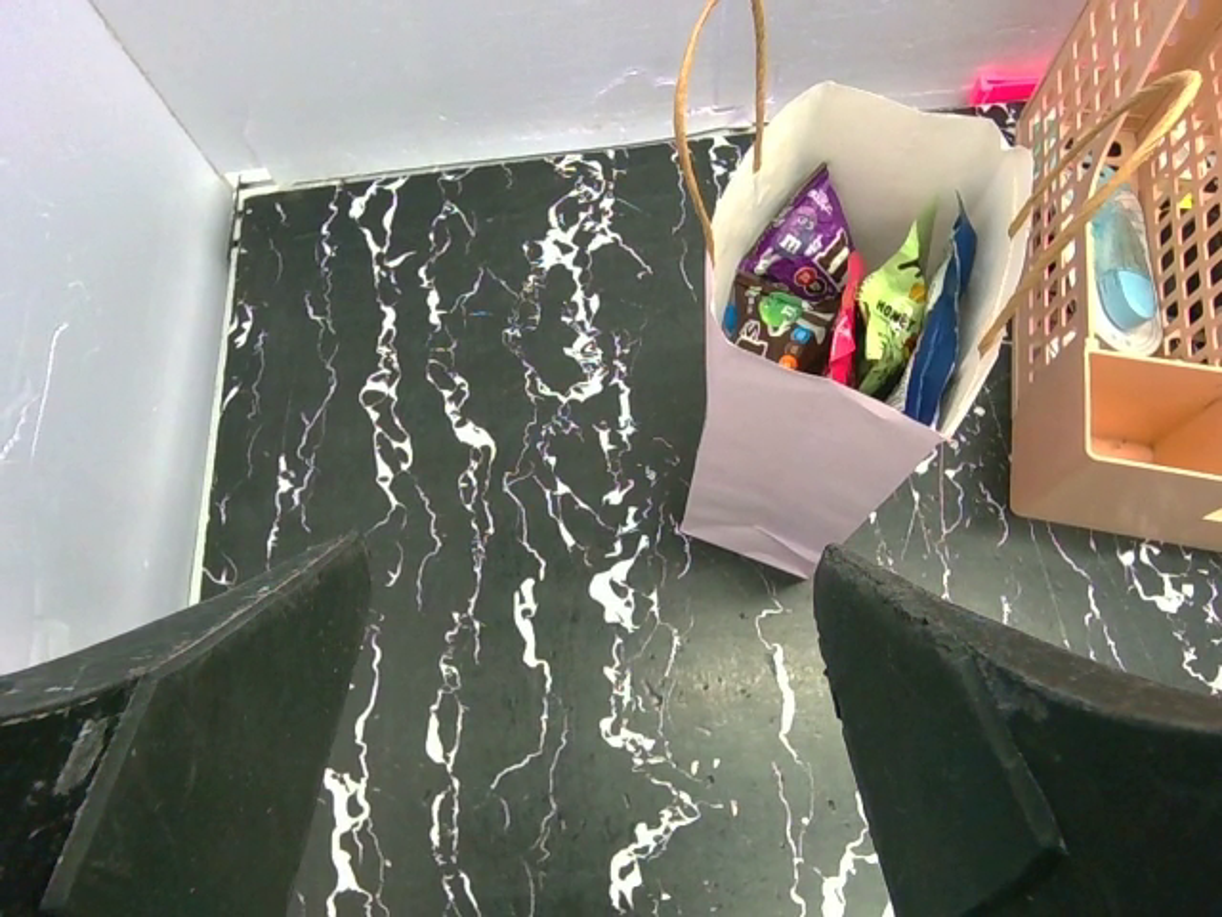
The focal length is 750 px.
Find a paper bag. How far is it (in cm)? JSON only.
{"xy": [799, 457], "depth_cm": 31.3}
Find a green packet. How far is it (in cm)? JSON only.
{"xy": [892, 304], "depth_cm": 34.5}
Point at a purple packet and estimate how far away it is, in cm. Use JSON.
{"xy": [799, 253], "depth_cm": 36.3}
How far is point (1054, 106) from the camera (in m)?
0.49
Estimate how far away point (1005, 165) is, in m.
0.30
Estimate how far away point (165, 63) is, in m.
0.51
